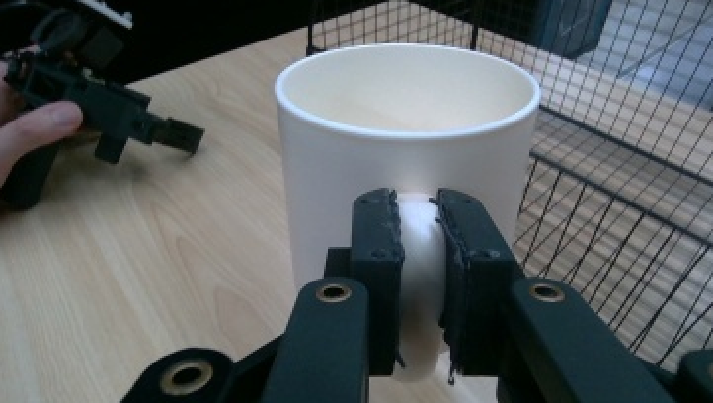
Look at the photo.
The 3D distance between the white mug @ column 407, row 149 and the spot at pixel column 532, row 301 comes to 41 mm.
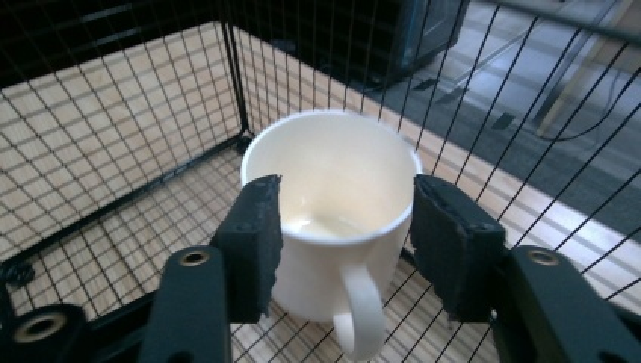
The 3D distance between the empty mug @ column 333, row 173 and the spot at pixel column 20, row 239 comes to 228 mm.
